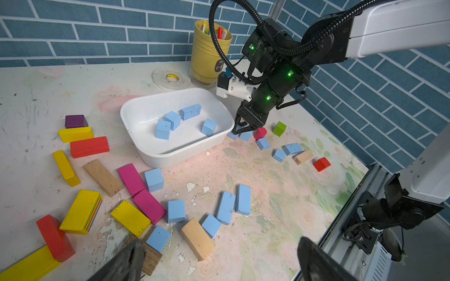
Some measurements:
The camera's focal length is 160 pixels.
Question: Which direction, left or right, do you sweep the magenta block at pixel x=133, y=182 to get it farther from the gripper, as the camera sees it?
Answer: Left

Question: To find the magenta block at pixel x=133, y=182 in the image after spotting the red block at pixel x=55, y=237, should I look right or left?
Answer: Right

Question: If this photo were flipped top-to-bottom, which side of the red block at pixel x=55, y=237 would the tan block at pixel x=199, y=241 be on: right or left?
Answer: Right

